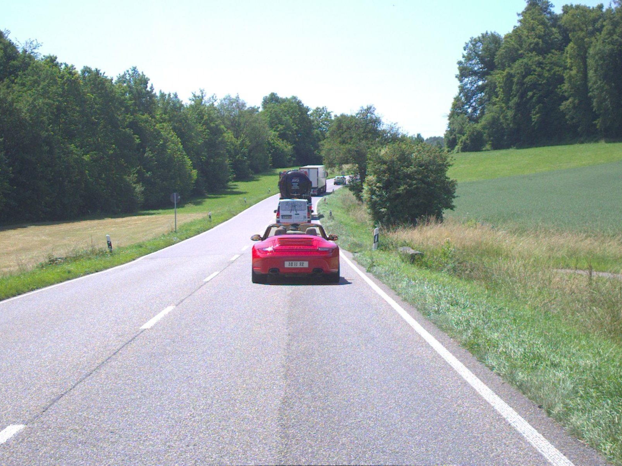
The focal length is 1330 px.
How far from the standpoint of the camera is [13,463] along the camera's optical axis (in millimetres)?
8313

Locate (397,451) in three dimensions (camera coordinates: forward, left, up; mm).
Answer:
(8666, -562, -1410)

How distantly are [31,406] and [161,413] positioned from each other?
49.0 inches

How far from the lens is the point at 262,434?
366 inches

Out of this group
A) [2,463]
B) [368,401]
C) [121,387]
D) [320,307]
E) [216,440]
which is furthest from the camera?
[320,307]

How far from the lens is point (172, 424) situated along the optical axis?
9.79 meters

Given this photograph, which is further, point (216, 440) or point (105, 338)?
point (105, 338)

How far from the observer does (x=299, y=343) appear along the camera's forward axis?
1581 cm

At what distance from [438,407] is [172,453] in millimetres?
2791

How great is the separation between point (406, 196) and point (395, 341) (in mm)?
59254

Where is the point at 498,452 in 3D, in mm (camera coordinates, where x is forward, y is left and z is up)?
(8611, -1211, -1411)

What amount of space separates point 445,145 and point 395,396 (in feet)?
220

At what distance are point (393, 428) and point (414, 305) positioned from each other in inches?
500

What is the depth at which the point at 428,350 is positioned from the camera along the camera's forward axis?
15082mm

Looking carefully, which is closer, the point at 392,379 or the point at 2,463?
the point at 2,463

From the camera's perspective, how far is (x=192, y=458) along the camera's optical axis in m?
8.45

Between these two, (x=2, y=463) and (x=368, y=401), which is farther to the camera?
(x=368, y=401)

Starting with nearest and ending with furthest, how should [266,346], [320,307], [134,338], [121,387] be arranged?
[121,387], [266,346], [134,338], [320,307]

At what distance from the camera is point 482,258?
41.0 meters

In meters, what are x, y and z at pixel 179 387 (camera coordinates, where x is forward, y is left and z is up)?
(11.82, 1.17, -1.36)

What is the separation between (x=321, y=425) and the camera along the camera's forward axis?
9729 mm

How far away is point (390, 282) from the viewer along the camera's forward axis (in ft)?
95.5

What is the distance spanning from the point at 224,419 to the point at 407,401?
171 centimetres
